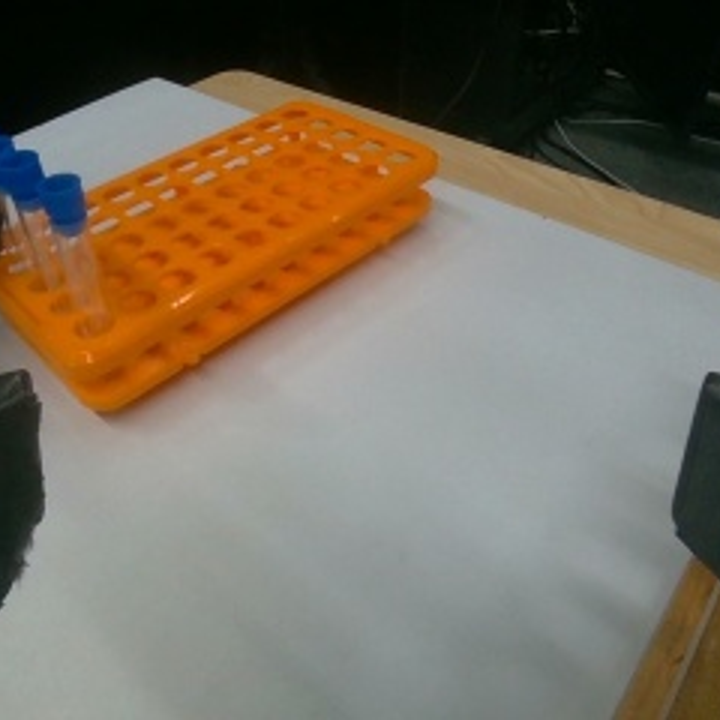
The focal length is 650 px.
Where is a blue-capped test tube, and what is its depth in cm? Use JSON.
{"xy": [64, 187], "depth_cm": 24.3}
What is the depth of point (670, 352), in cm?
31.5
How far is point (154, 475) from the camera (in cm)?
28.3
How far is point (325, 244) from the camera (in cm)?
36.2
